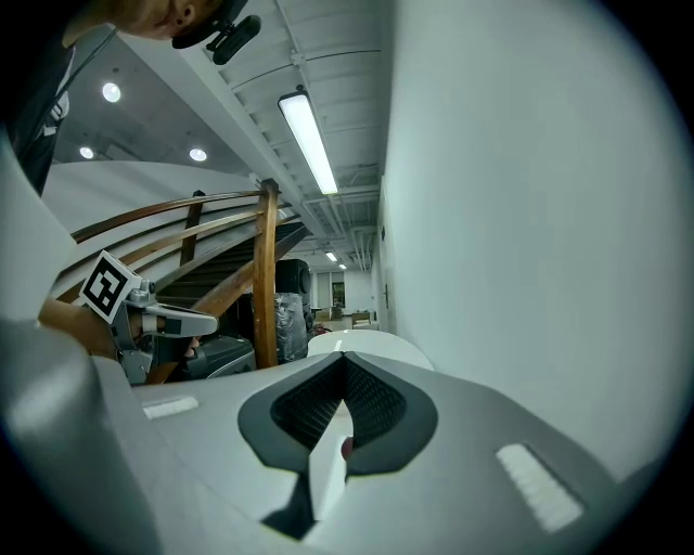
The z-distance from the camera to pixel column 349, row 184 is 208.6 centimeters.
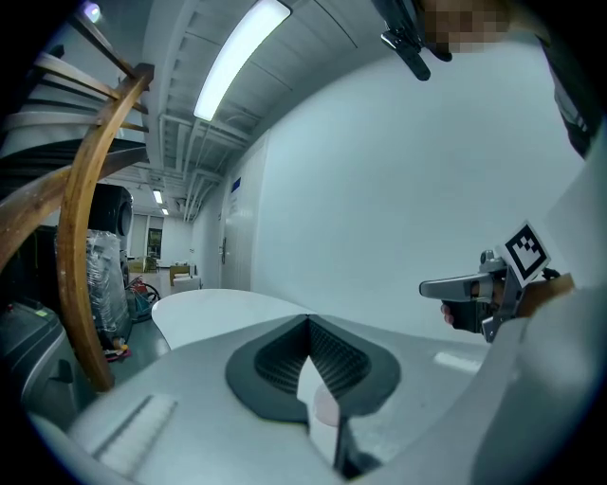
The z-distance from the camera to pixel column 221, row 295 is 71.7 centimeters.
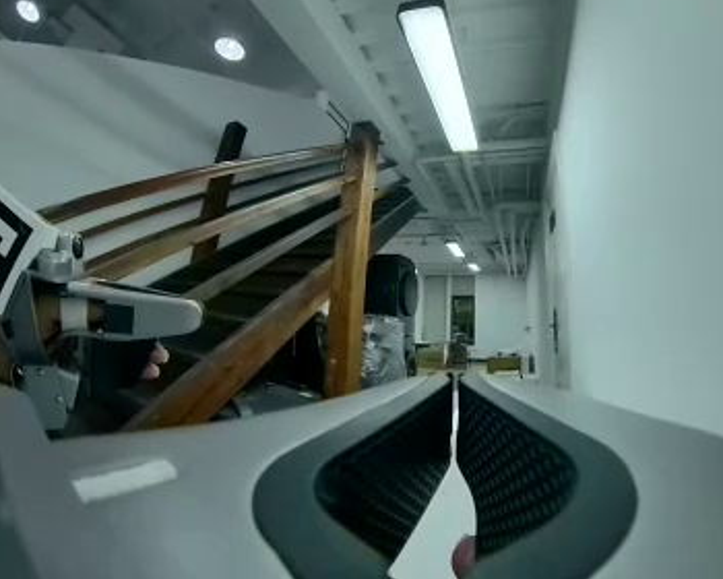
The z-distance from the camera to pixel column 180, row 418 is 109.2 centimeters.
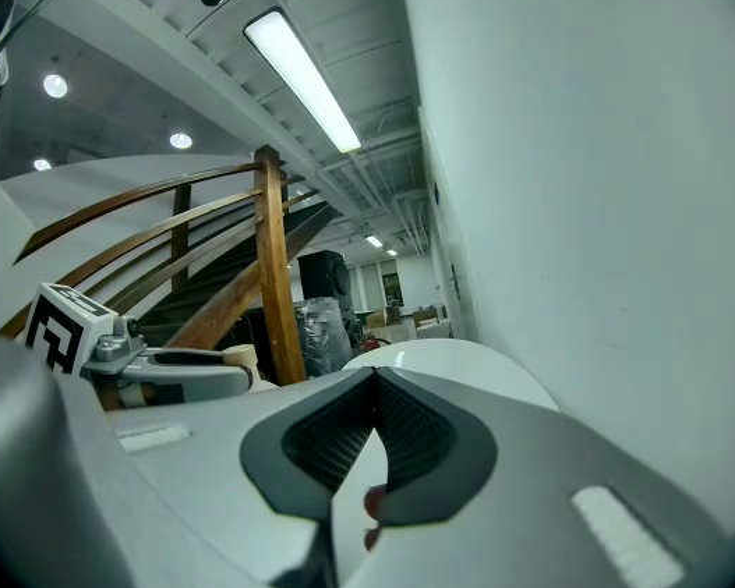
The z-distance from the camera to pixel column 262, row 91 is 101.6 centimeters.
